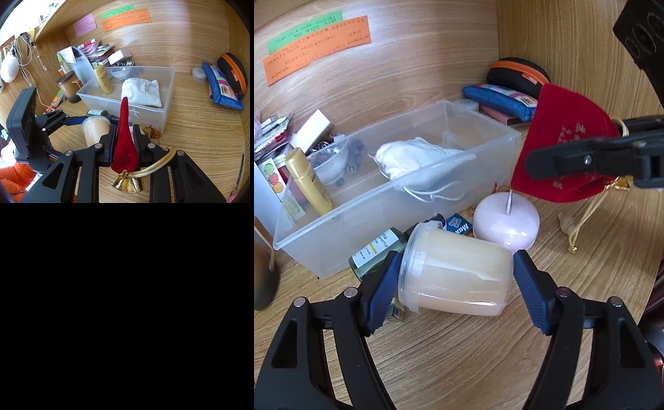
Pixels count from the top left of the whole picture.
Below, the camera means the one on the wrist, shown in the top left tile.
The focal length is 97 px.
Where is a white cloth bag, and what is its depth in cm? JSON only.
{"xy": [142, 92], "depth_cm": 22.7}
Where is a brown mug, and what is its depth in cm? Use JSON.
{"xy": [69, 87], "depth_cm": 31.9}
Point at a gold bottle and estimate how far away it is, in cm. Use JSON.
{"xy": [104, 79], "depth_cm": 31.3}
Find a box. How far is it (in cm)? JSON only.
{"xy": [164, 115], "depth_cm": 14.5}
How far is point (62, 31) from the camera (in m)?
0.357
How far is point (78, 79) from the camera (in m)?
0.317
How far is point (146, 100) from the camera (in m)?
0.218
